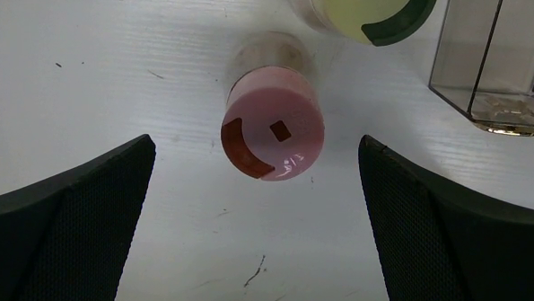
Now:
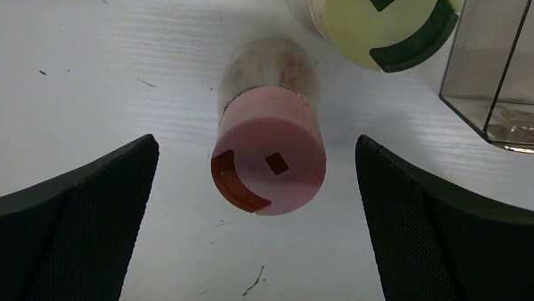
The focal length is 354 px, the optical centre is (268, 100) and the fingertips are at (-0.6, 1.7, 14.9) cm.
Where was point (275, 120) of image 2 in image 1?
[278, 90]
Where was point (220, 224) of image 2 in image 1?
[223, 213]
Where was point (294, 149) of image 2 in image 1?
[296, 117]
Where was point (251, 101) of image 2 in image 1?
[257, 77]
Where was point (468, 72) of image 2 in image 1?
[453, 64]
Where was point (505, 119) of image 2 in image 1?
[489, 104]
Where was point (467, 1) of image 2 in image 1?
[450, 2]
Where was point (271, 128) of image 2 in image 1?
[275, 97]
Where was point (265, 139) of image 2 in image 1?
[269, 107]
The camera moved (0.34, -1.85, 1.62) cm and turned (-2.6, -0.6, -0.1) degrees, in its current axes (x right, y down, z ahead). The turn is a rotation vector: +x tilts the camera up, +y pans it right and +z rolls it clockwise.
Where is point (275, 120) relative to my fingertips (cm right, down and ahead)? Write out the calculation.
In image 1: (278, 90)
Lens distortion: small
Corrected for the turn = (278, 90) rotated by (2.6, 0.6, 0.1) degrees = (282, 74)
Shift in y = 74 - 120 = -46 px
Pixels from centre = 74 - 100 = -26 px
Depth = (focal length * move down - pixels from centre * move ahead) / shift = (354 * (-1.85) - (-26) * 1.62) / (-46) = (-654.9 - (-42.12)) / (-46) = -612.78 / (-46) = 13.3 cm
Right of the camera = (x - centre x) * depth / focal length = (275 - 268) * 13.3 / 354 = 0.3 cm
Down from the camera = (y - centre y) * depth / focal length = (120 - 100) * 13.3 / 354 = 0.8 cm
Offset = (right, down, depth) - fingertips = (0.3, 0.8, 13.3) - (-0.6, 1.7, 14.9) = (0.9, -0.9, -1.6) cm
Between the fingers? no
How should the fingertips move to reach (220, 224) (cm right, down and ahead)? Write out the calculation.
In image 1: (223, 213)
Lens distortion: small
Corrected for the turn = (223, 213) rotated by (2.6, 0.6, 0.1) degrees = (227, 195)
Shift in y = 195 - 224 = -29 px
Pixels from centre = 195 - 100 = 95 px
Depth = (focal length * move down - pixels from centre * move ahead) / shift = (354 * (-1.85) - 95 * 1.62) / (-29) = (-654.9 - 153.9) / (-29) = -808.8 / (-29) = 27.9 cm
Right of the camera = (x - centre x) * depth / focal length = (220 - 268) * 27.9 / 354 = -3.8 cm
Down from the camera = (y - centre y) * depth / focal length = (224 - 100) * 27.9 / 354 = 9.8 cm
Offset = (right, down, depth) - fingertips = (-3.8, 9.8, 27.9) - (-0.6, 1.7, 14.9) = (-3.2, 8.1, 13.0) cm
Between the fingers? no
